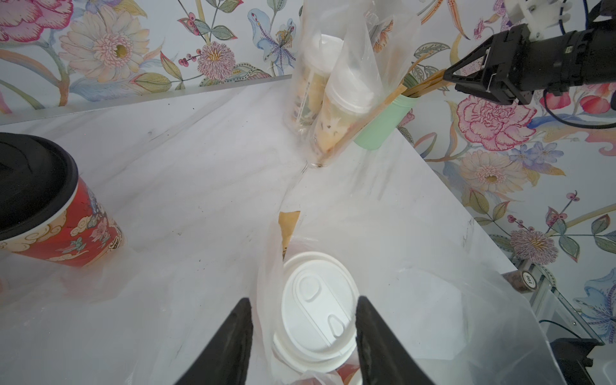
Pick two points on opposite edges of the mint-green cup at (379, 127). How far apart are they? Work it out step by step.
True size ≈ 14.6 cm
Endpoints: (363, 147), (406, 96)
Apparent size = √((406 - 363)² + (147 - 96)²) = 67 px
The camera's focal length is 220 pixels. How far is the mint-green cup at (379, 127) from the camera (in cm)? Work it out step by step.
Distance = focal length × true size / apparent size = 220 × 14.6 / 67 = 47.9 cm
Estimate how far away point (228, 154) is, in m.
0.435
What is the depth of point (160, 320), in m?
0.285
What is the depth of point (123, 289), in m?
0.289
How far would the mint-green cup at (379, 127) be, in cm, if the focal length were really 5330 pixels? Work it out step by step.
Distance = focal length × true size / apparent size = 5330 × 14.6 / 67 = 1161.5 cm
